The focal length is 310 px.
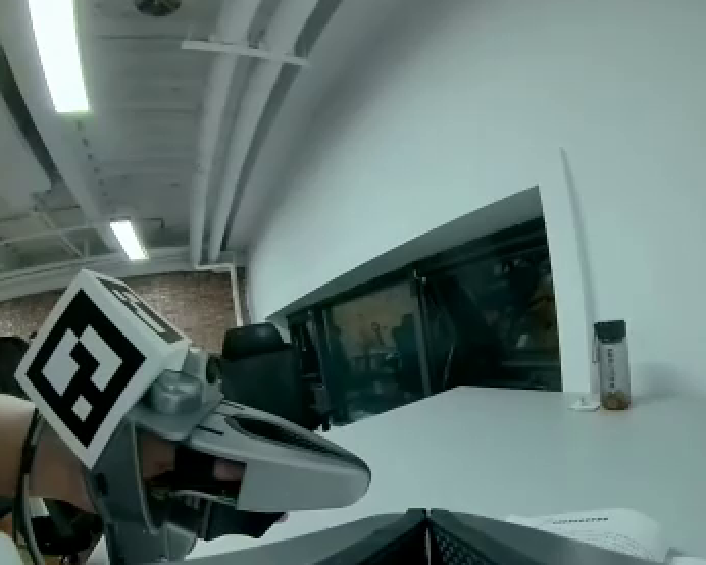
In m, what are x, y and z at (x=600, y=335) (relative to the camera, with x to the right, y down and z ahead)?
(0.517, 0.090, 0.516)

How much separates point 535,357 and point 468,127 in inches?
35.99

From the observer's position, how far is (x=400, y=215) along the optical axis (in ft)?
4.451

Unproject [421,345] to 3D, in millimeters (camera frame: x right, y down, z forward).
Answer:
(364, 337, 1626)

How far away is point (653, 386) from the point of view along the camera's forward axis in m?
0.489

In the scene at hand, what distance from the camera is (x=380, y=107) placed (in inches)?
58.86

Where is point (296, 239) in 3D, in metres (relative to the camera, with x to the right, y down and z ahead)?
(-0.434, -0.334, 2.498)

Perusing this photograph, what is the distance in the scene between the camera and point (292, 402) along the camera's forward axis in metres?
1.640

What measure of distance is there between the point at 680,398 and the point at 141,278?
16.527 ft

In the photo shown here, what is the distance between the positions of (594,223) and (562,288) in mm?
195

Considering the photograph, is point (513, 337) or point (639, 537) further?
point (513, 337)

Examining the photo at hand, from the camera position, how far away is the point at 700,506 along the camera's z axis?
0.137 meters

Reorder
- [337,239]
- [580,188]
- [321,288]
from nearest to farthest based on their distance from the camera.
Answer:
1. [580,188]
2. [337,239]
3. [321,288]

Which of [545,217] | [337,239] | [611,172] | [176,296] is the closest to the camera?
[611,172]

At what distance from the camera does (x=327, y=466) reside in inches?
5.95

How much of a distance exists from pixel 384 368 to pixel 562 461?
1.733m

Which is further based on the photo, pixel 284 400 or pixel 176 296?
pixel 176 296

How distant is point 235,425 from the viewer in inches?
6.70

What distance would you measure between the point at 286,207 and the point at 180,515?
2717mm

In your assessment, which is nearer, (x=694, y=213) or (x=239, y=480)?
(x=239, y=480)

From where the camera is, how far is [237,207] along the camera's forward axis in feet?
11.203

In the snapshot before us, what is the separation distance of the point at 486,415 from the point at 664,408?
40.9 cm

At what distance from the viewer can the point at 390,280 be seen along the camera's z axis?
1.925m
